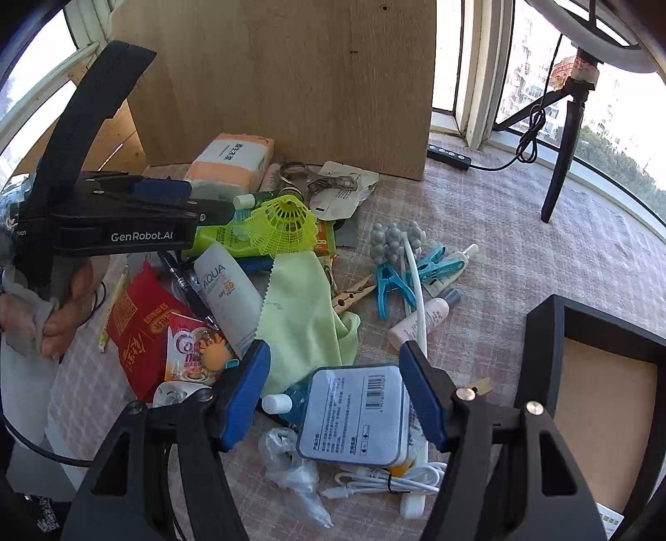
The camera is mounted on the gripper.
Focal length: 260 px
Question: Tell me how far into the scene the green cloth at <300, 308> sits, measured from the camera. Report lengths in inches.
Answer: About 7.4 inches.

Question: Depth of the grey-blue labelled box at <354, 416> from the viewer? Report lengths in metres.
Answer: 0.138 metres from the camera.

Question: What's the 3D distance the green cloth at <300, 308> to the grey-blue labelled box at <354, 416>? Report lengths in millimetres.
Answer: 86 millimetres

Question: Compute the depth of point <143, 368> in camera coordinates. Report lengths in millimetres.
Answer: 165 millimetres, roughly.

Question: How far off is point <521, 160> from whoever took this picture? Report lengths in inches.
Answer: Its depth is about 8.7 inches.

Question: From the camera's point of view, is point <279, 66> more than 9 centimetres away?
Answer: yes

